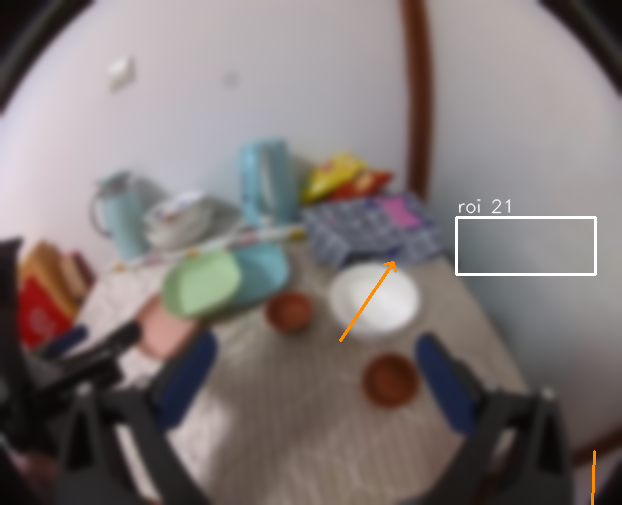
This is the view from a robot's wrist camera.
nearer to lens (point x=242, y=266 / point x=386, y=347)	Point x=386, y=347
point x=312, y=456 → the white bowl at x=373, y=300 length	237 mm
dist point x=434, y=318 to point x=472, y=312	79 mm
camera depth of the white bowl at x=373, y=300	355 mm
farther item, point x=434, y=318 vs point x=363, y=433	Point x=434, y=318
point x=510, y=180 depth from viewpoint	326 mm
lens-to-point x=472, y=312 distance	341 mm
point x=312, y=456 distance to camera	211 mm
